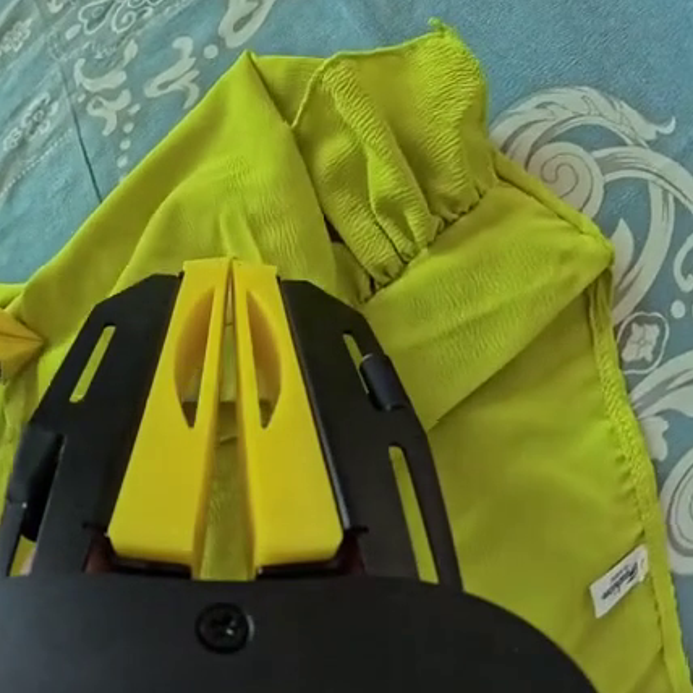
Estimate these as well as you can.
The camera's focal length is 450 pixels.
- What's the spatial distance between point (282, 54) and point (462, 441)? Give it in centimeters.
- About 19.9 cm.
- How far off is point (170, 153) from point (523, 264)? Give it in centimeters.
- About 15.6 cm.
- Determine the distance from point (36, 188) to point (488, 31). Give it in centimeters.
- About 26.5 cm.
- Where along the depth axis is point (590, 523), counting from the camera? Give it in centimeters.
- About 16.7 cm.
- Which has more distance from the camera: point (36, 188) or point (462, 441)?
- Point (36, 188).
